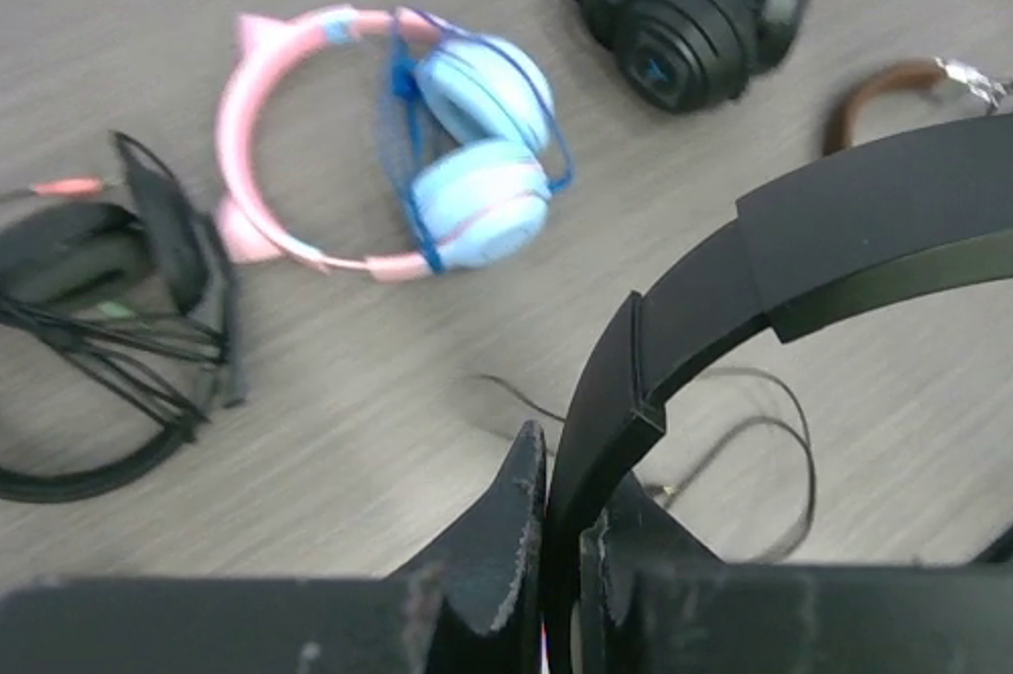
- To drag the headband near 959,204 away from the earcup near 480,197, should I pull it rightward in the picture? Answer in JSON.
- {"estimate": "yes"}
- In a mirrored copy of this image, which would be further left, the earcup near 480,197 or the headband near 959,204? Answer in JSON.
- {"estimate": "the headband"}
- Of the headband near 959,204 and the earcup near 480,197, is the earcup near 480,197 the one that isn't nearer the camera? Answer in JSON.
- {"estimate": "yes"}
